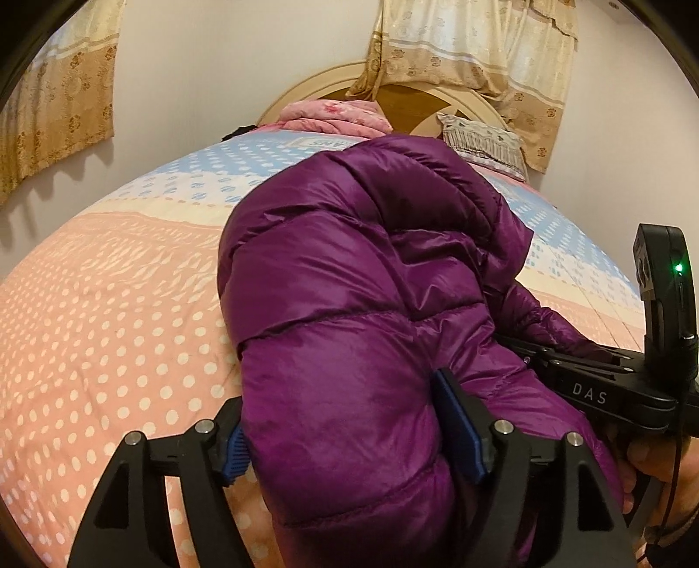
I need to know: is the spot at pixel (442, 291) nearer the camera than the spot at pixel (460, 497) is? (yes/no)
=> no
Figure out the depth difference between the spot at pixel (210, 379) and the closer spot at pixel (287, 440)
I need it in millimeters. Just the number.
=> 97
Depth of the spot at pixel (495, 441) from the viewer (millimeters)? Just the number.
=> 63
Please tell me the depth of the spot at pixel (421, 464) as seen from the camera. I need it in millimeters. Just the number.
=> 71
